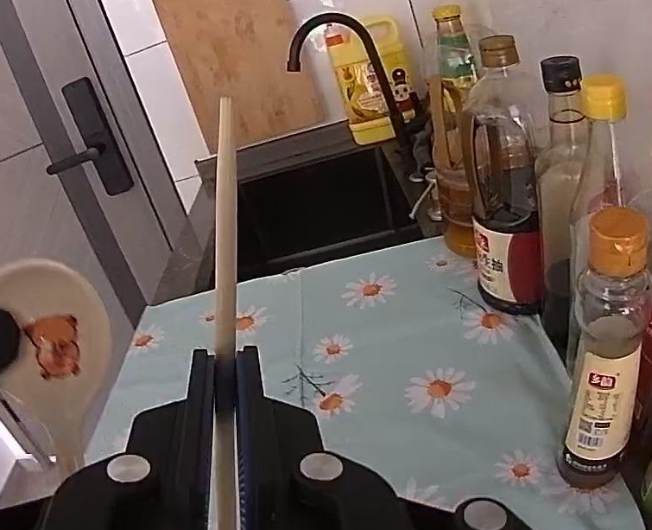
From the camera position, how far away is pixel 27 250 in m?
1.225

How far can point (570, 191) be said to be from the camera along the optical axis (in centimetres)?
37.6

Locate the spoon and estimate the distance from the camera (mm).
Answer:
[53, 328], 134 mm

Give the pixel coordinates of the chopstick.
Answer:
[226, 215]

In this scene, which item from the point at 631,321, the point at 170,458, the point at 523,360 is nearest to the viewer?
the point at 170,458

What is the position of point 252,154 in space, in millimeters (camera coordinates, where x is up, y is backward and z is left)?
(232, -1090, 151)

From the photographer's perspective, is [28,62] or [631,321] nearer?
[631,321]

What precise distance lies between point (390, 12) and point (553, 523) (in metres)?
0.953

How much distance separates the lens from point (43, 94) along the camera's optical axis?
1.023m

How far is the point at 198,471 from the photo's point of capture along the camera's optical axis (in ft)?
0.257

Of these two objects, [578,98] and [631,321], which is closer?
[631,321]

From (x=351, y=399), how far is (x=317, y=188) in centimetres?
65.2

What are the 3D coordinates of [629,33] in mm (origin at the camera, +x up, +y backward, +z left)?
(153, -303, -222)

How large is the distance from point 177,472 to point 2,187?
4.354ft

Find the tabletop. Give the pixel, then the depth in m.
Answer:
(399, 354), 0.513 m

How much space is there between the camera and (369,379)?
49.3 cm

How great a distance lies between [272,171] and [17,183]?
64.7 cm

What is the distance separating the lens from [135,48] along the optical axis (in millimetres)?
986

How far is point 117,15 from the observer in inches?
37.24

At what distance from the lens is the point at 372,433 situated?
17.08 inches
